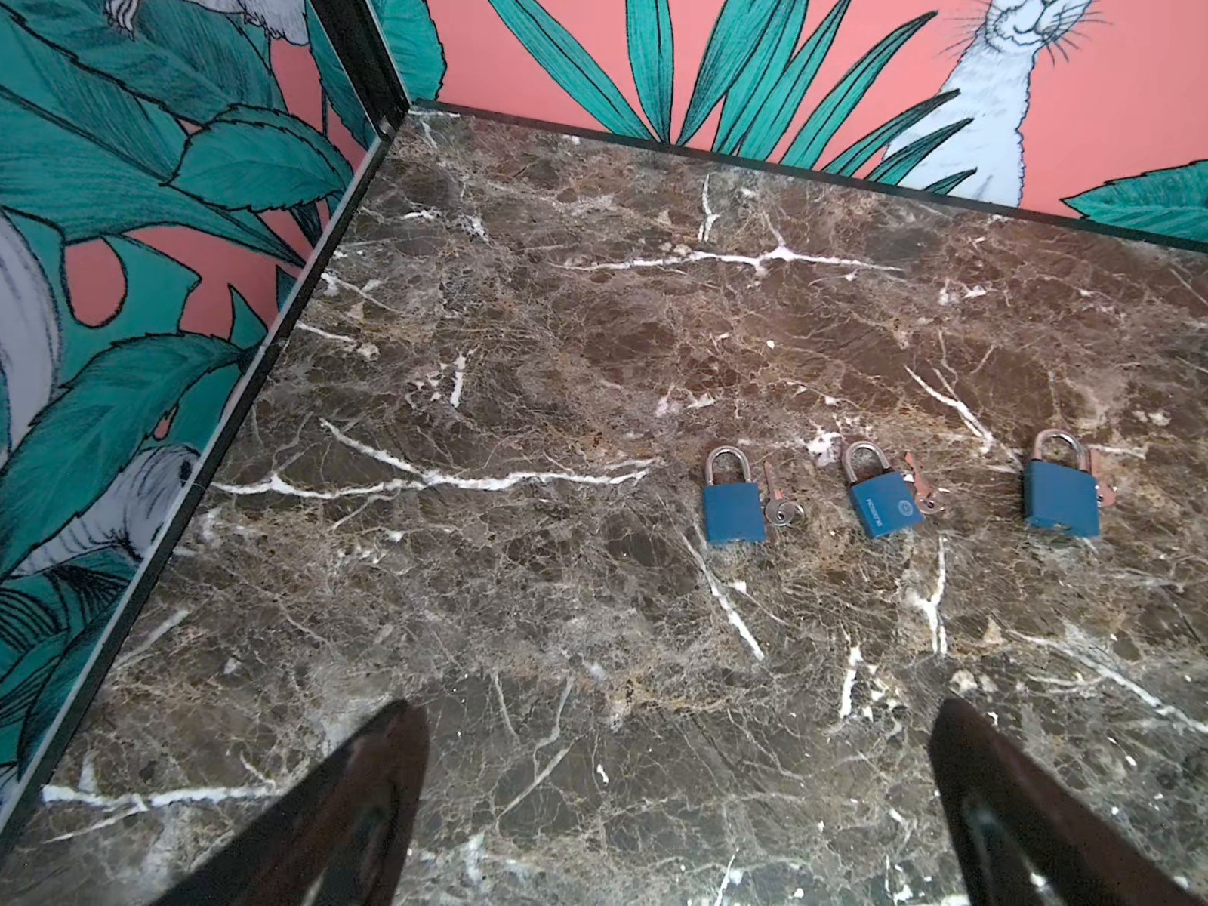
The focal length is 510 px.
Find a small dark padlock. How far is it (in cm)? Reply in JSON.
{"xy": [733, 501], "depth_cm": 33.2}
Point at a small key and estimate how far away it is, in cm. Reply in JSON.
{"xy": [784, 511], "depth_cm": 34.3}
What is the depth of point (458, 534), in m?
0.327
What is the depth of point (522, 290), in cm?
40.0
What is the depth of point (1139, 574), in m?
0.341
